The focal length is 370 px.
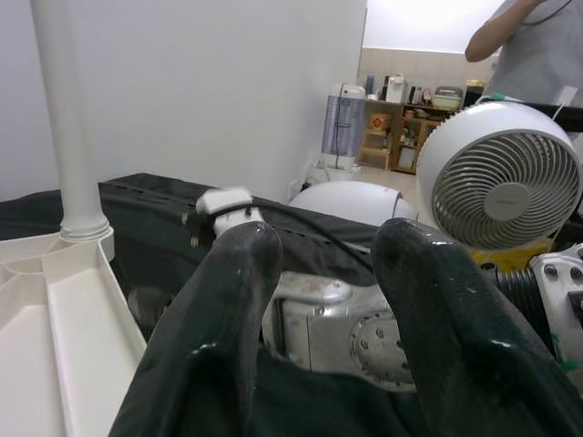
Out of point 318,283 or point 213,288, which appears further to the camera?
point 318,283

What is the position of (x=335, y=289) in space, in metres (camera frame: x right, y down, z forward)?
(0.027, 0.047, 0.256)

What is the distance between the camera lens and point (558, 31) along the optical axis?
1.074 meters

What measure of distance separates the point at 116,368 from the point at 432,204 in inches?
16.14

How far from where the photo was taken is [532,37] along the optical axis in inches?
43.73

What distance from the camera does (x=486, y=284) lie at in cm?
6.7

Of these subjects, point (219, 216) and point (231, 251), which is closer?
point (231, 251)

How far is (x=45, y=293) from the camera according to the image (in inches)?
13.00

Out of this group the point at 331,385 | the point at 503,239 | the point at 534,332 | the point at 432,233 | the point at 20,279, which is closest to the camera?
the point at 534,332

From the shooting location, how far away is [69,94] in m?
0.388

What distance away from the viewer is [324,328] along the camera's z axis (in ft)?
0.818

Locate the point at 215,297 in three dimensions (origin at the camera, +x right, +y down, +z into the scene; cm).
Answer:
(-1.4, 1.3, 6.4)

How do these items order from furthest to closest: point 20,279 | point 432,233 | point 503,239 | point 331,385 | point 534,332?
point 503,239, point 20,279, point 331,385, point 432,233, point 534,332

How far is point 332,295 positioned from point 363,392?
6.8 cm

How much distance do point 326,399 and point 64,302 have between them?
235 millimetres

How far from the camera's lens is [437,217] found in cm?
50.3

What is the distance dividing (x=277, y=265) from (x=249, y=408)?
37mm

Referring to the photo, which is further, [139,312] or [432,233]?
[139,312]

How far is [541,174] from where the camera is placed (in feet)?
1.462

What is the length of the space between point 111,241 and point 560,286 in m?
0.408

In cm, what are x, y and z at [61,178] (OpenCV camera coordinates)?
(-25.9, -4.6, 41.0)

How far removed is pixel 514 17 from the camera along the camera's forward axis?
1061mm
